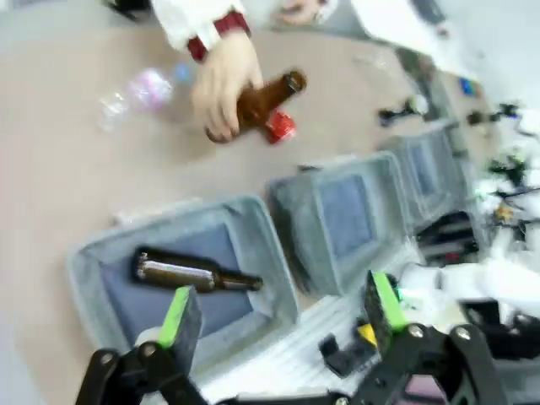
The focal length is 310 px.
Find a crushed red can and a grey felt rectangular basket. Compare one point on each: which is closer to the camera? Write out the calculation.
Crushed red can: at (282, 126), depth: about 53.6 cm
Grey felt rectangular basket: at (340, 217), depth: about 63.3 cm
Depths: 53.6 < 63.3
Answer: crushed red can
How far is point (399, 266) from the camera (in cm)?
95.6
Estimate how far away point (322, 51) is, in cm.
72.3
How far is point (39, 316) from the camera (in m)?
0.303
